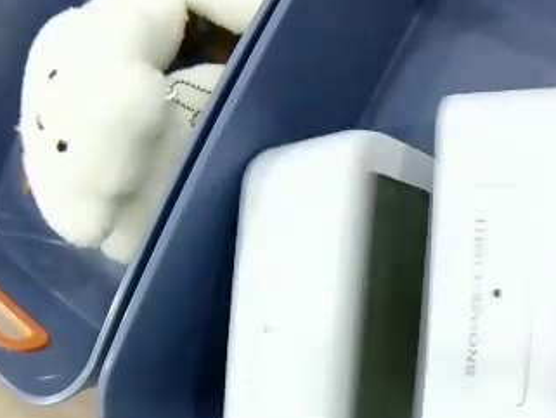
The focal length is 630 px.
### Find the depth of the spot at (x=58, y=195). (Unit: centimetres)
about 25.3 cm

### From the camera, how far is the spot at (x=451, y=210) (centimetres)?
about 18.5 cm

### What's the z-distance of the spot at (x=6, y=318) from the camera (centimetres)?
about 29.5 cm

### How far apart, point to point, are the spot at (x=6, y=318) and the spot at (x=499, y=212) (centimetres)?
about 24.1 cm

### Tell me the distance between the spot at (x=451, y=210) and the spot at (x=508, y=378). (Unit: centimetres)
about 5.4 cm

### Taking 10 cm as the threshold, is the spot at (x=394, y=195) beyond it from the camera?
yes

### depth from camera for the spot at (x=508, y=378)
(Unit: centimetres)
about 16.9 cm

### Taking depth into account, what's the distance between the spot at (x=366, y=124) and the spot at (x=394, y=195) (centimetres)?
about 8.1 cm

